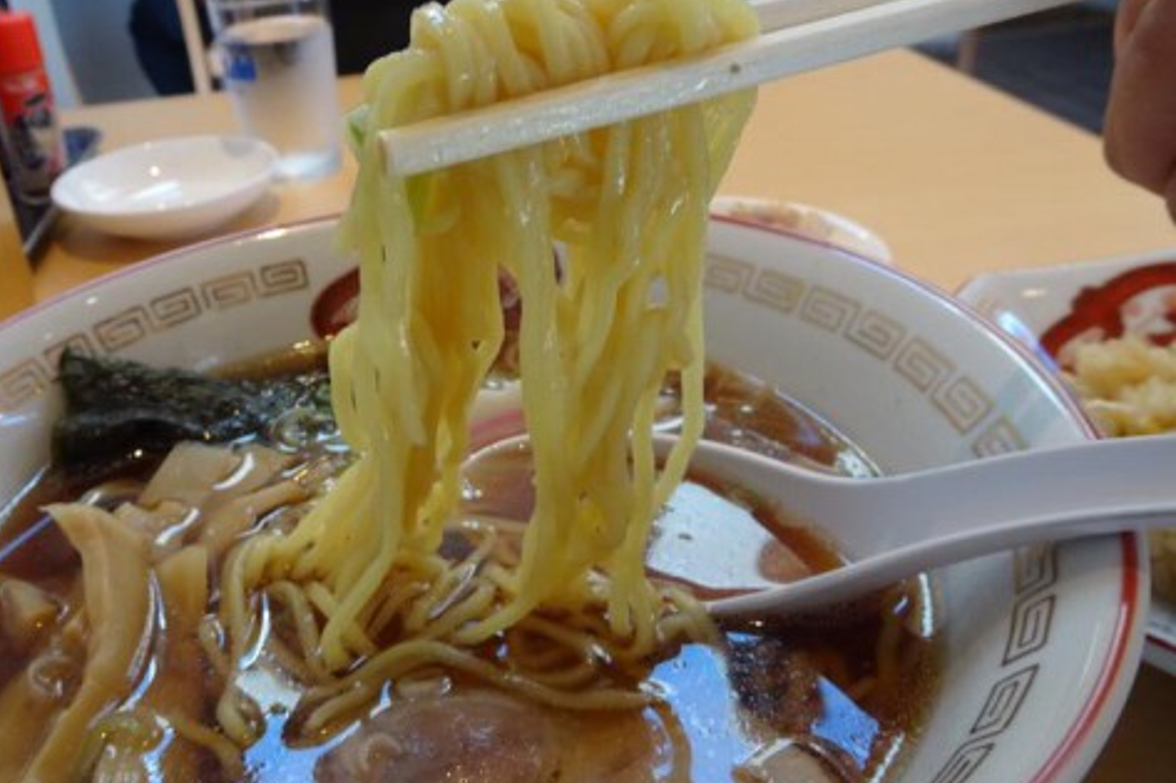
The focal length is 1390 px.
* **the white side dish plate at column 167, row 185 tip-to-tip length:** 95 millimetres
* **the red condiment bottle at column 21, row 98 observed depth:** 577 millimetres
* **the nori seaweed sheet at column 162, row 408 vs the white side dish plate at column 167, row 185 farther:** the white side dish plate
